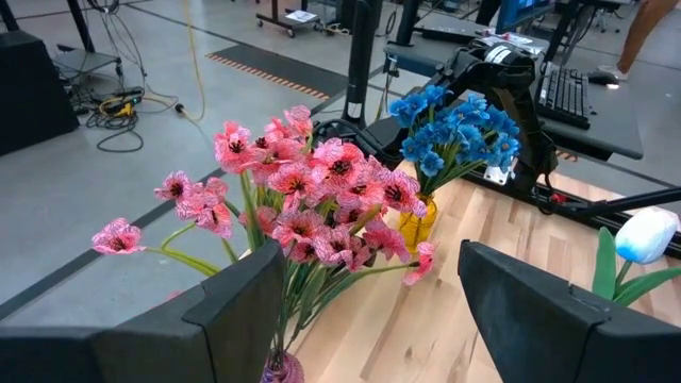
How far back from the lens is the tulip stem seen at x=628, y=264? Answer in inches.
11.6

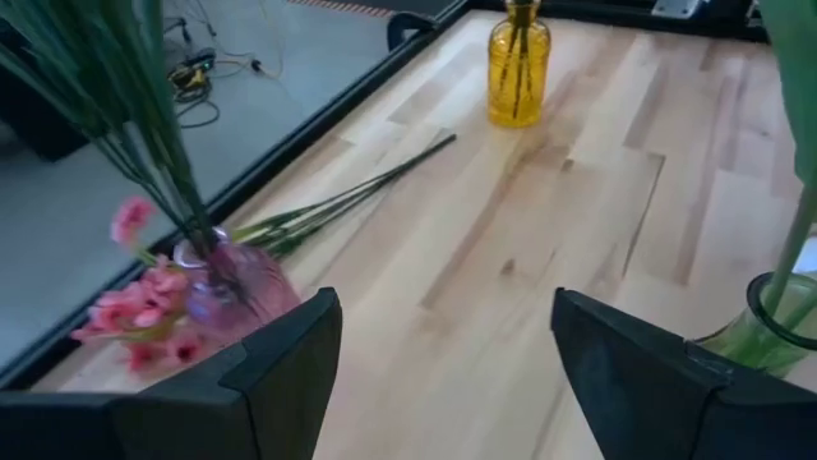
How far back from the lens is the pink vase? Answer in inches.
9.5

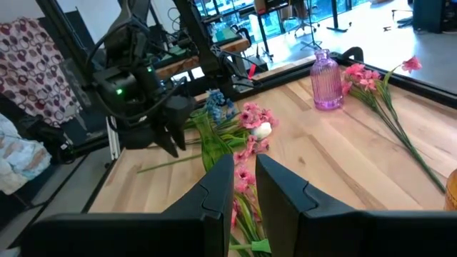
How far back from the lens is the white tulip? Answer in inches.
20.1

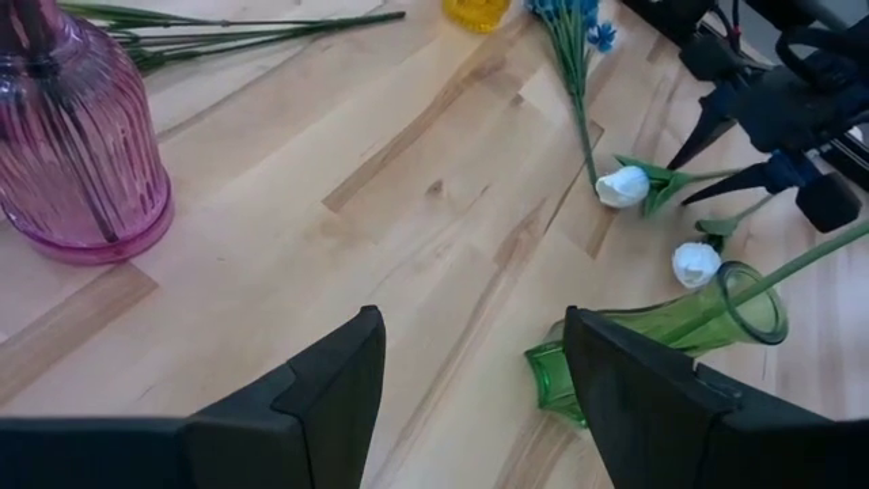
How far back from the lens is the vase seen at x=86, y=192? Answer in inches.
6.8

